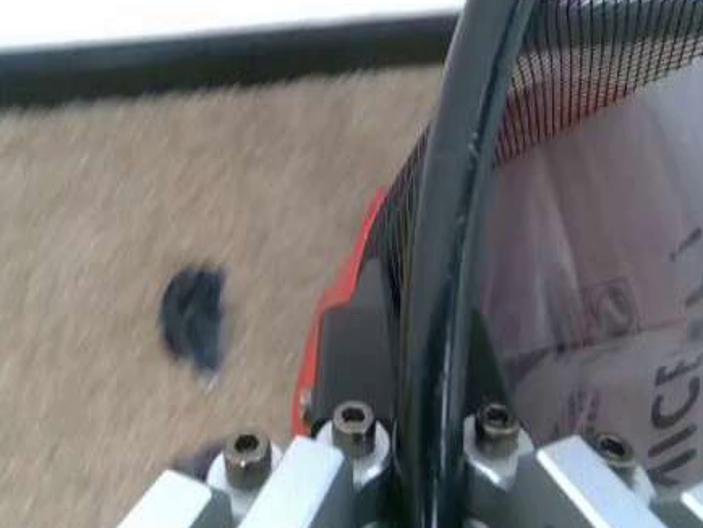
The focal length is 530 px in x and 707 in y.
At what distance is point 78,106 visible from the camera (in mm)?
381

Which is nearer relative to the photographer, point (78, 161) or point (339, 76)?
point (78, 161)

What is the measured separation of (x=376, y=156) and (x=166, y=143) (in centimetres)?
17.1

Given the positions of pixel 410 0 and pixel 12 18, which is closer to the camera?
pixel 12 18

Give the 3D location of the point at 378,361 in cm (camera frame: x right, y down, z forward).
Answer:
(0.5, 1.5, 10.5)

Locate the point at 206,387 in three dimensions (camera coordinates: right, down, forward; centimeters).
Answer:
(-10.3, 6.7, 37.2)

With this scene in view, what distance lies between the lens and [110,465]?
0.34 metres

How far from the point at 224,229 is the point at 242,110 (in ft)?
0.25

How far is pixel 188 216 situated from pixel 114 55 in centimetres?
9.5

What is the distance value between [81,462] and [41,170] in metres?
0.15

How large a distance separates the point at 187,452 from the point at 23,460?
0.10 m

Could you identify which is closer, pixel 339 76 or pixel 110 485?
pixel 110 485

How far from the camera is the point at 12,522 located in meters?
0.32

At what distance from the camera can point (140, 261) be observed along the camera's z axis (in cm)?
37.7

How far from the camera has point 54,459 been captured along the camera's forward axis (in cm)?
33.3

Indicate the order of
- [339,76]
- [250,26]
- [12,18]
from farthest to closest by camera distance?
[339,76] → [250,26] → [12,18]

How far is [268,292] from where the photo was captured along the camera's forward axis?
40.1cm

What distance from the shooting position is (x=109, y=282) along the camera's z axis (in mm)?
367

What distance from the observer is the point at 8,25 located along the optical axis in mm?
311

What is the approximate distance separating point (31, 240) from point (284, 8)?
211 millimetres

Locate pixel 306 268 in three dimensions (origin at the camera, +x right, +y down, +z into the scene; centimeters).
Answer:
(-3.5, 0.3, 41.6)

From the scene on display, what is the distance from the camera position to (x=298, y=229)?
41.9cm

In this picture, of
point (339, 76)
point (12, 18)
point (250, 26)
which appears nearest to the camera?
point (12, 18)
